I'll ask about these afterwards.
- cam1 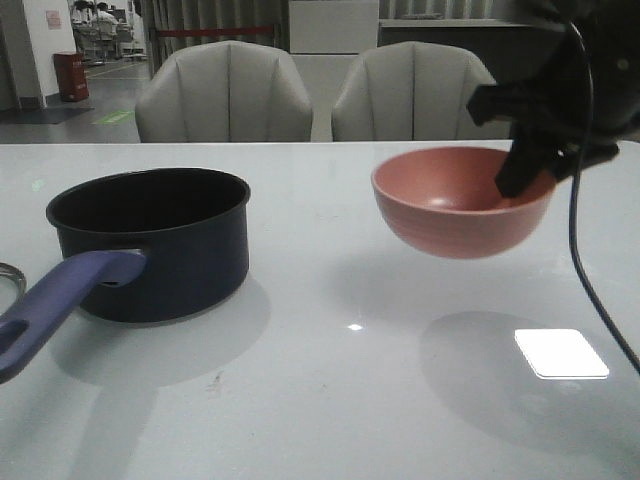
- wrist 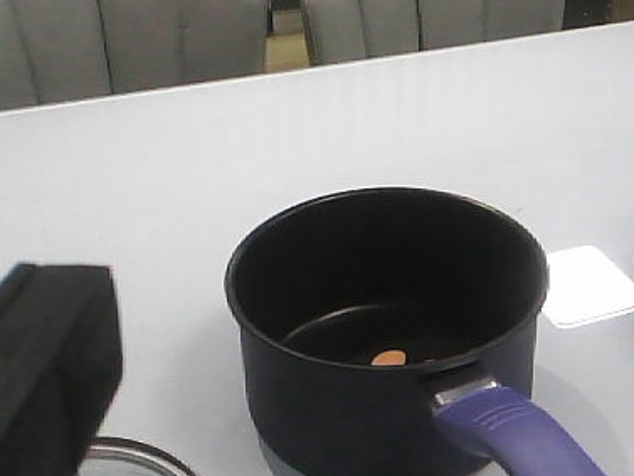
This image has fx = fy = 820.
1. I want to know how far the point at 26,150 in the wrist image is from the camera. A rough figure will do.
798 mm
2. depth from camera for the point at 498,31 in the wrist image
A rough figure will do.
1393 mm
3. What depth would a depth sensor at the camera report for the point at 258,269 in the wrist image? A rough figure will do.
482 mm
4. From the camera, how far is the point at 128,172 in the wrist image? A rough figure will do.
746 mm
